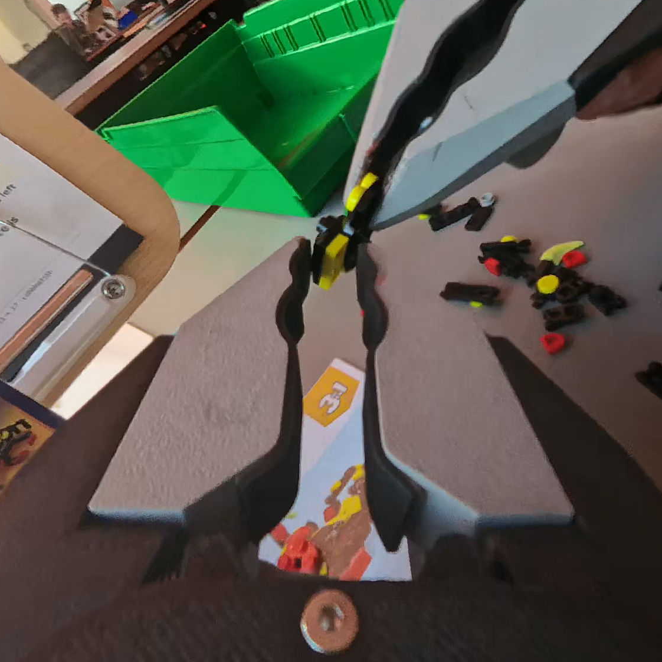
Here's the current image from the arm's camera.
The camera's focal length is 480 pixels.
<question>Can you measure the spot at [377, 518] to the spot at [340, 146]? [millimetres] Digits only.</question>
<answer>286</answer>
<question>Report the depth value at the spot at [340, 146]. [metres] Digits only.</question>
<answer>0.32</answer>
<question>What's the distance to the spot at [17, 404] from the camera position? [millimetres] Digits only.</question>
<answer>182</answer>
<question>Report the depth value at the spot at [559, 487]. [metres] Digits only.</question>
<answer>0.07</answer>
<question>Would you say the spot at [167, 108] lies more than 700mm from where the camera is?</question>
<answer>Nope</answer>
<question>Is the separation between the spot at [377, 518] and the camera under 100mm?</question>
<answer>Yep</answer>
